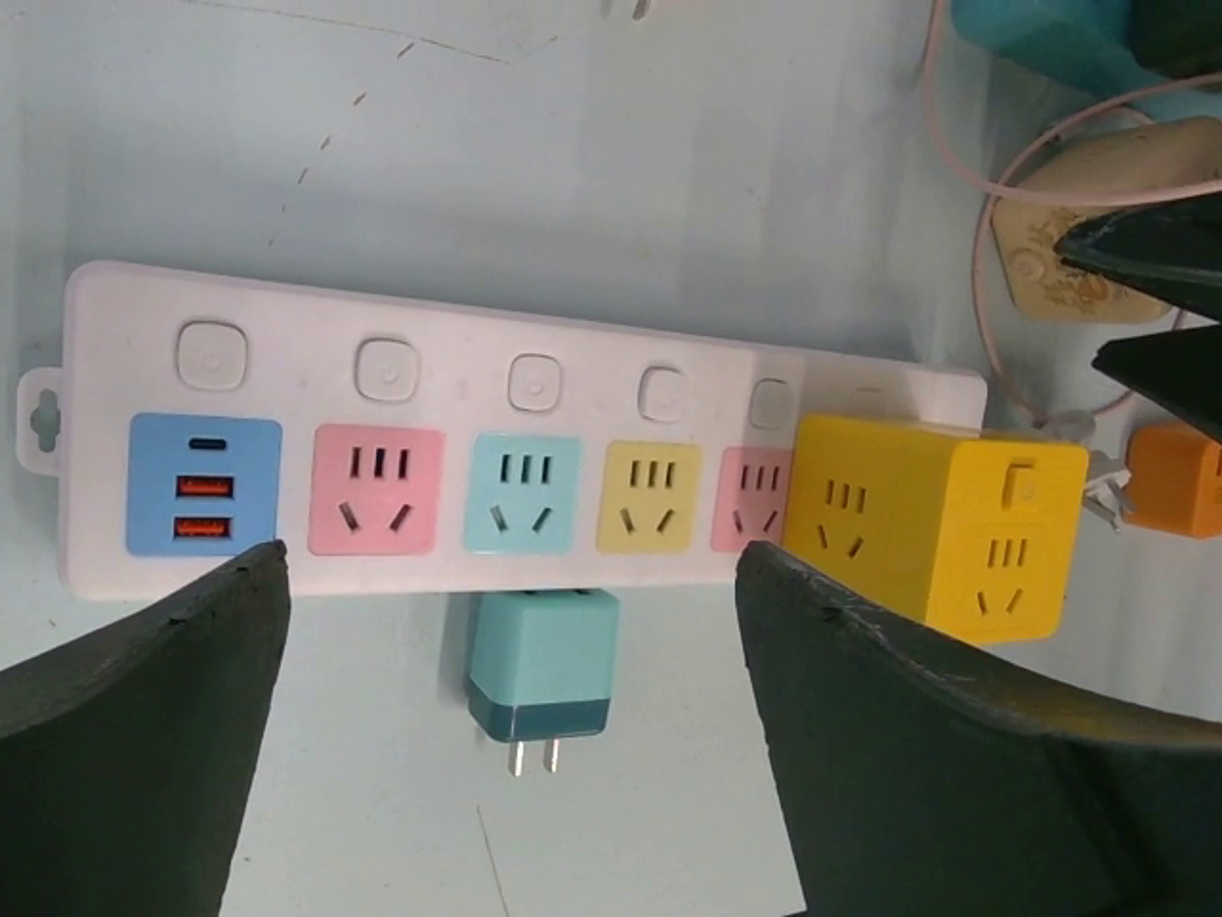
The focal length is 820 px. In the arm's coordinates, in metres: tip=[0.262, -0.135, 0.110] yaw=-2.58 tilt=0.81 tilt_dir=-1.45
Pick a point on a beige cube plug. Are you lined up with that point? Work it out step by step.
Beige cube plug: at (1173, 153)
Going straight down, the gripper lands at: (402, 495)
Offset right in the image ≈ 0.276 m
Offset up in the image ≈ 0.103 m
Image right, in the arm's axes = (cos(yaw), sin(yaw)) = (cos(-2.58), sin(-2.58)) = (-0.846, -0.533)
Image up, in the arm's axes = (-sin(yaw), cos(yaw)) = (0.533, -0.846)
Move = offset right × image right + offset up × image up = 0.276 × (-0.846, -0.533) + 0.103 × (0.533, -0.846) = (-0.179, -0.234) m
New position = tip + move = (0.262, -0.135) + (-0.179, -0.234) = (0.083, -0.369) m
Length of the move = √((-0.179)² + (-0.234)²) = 0.295 m
Lined up (within 0.02 m)? 0.295 ≥ 0.02, so no
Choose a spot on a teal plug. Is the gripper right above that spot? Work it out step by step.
Teal plug: at (545, 631)
Going straight down, the gripper lands at: (402, 495)
Offset right in the image ≈ 0.044 m
Offset up in the image ≈ -0.045 m
Image right, in the arm's axes = (cos(yaw), sin(yaw)) = (cos(-2.58), sin(-2.58)) = (-0.846, -0.533)
Image up, in the arm's axes = (-sin(yaw), cos(yaw)) = (0.533, -0.846)
Move = offset right × image right + offset up × image up = 0.044 × (-0.846, -0.533) + (-0.045) × (0.533, -0.846) = (-0.061, 0.015) m
New position = tip + move = (0.262, -0.135) + (-0.061, 0.015) = (0.201, -0.120) m
Length of the move = √((-0.061)² + 0.015²) = 0.063 m
Lined up (within 0.02 m)? 0.063 ≥ 0.02, so no
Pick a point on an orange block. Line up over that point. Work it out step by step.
Orange block: at (1196, 491)
Going straight down, the gripper lands at: (402, 495)
Offset right in the image ≈ 0.370 m
Offset up in the image ≈ -0.032 m
Image right, in the arm's axes = (cos(yaw), sin(yaw)) = (cos(-2.58), sin(-2.58)) = (-0.846, -0.533)
Image up, in the arm's axes = (-sin(yaw), cos(yaw)) = (0.533, -0.846)
Move = offset right × image right + offset up × image up = 0.370 × (-0.846, -0.533) + (-0.032) × (0.533, -0.846) = (-0.330, -0.170) m
New position = tip + move = (0.262, -0.135) + (-0.330, -0.170) = (-0.068, -0.305) m
Length of the move = √((-0.330)² + (-0.170)²) = 0.371 m
Lined up already (within 0.02 m)? 0.371 ≥ 0.02, so no
